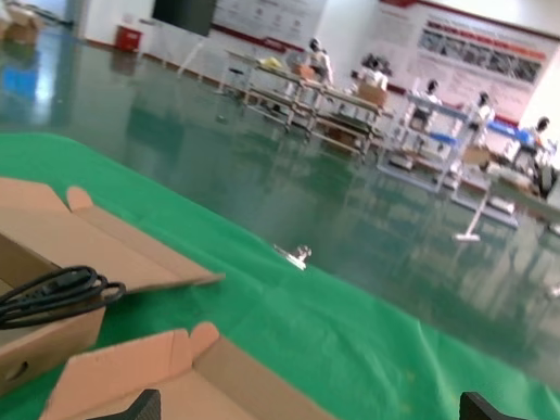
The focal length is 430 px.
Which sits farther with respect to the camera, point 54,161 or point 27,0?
point 27,0

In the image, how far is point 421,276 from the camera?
2.63 m

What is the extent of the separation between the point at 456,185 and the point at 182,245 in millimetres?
4411

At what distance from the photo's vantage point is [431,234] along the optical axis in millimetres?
3374

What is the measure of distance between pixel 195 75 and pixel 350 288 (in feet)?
20.52

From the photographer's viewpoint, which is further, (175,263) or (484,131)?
(484,131)

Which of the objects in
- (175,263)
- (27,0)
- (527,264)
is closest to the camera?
(175,263)

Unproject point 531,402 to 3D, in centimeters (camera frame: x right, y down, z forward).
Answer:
(34.2, 26.2, 55.0)

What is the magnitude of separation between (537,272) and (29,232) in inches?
142.54

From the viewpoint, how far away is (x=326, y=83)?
5221 millimetres

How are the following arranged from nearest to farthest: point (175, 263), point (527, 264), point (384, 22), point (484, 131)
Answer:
point (175, 263) → point (527, 264) → point (484, 131) → point (384, 22)

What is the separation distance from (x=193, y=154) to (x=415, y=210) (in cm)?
200.8

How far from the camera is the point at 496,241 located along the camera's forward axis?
11.913ft

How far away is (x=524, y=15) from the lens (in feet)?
14.59

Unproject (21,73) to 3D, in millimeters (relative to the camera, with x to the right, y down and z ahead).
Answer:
(-2606, -1375, 4411)

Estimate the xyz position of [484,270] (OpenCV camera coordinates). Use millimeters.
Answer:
(1481, 440, 2994)

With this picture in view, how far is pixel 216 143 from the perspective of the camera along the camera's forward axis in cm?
403.8

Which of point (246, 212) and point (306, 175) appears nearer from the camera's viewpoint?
point (246, 212)

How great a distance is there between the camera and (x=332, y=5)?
5.42 m

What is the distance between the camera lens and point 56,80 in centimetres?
451.1

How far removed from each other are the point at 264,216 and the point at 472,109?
8.265ft

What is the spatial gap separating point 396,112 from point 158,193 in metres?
4.62

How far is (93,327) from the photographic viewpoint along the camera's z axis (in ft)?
1.36
